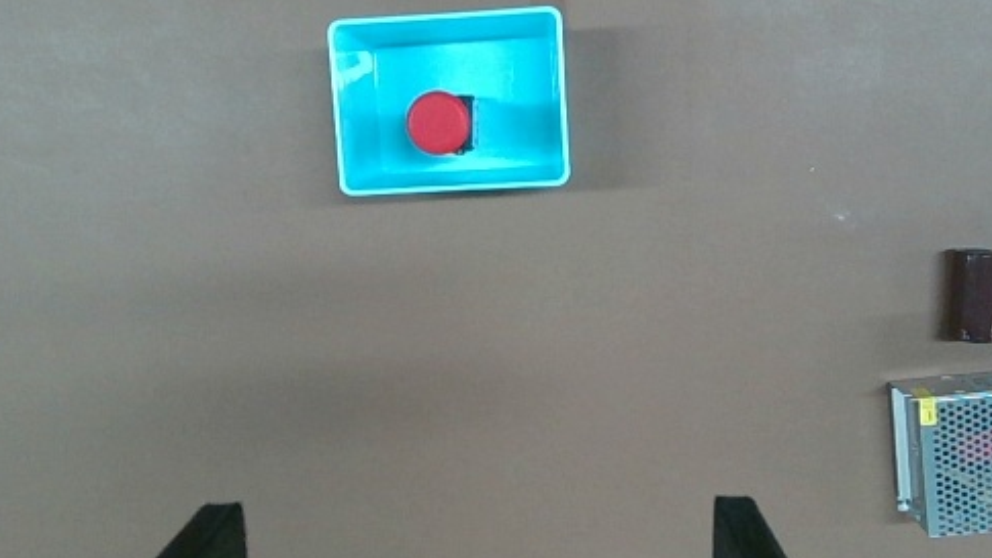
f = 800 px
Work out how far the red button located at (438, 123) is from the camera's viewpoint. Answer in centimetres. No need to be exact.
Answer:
About 45 cm from the camera.
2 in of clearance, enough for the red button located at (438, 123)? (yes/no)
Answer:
yes
